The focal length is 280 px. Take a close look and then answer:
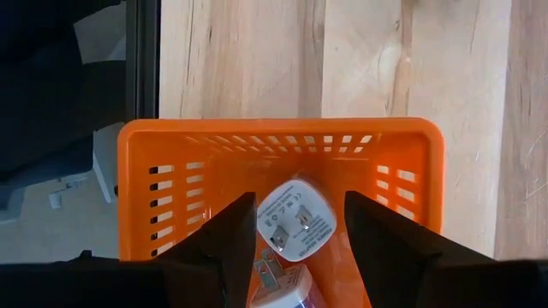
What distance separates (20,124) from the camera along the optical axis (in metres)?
0.492

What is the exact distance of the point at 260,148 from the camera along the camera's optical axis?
13.6 cm

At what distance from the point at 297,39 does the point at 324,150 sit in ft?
0.212

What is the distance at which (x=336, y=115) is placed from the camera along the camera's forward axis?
0.494 ft

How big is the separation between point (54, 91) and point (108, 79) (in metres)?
0.104

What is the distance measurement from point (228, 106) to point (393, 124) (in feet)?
0.327

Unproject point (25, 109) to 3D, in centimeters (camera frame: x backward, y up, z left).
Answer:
(-49.1, 8.3, 45.9)

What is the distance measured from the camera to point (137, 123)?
105mm

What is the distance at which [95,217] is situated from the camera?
1.037 m

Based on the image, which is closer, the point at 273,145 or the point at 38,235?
the point at 273,145

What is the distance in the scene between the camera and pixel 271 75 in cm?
15.6

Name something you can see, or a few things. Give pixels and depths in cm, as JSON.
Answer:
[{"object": "orange tray", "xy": [138, 172], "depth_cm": 10.9}]

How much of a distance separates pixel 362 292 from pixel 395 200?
65 millimetres

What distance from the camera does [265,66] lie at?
15.6cm

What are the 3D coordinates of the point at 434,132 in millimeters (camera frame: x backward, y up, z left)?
(-87, 7, -48)

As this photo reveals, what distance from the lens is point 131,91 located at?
0.557 ft

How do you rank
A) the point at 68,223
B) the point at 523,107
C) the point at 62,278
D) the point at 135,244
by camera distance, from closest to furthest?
the point at 62,278
the point at 135,244
the point at 523,107
the point at 68,223

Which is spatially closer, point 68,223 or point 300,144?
point 300,144
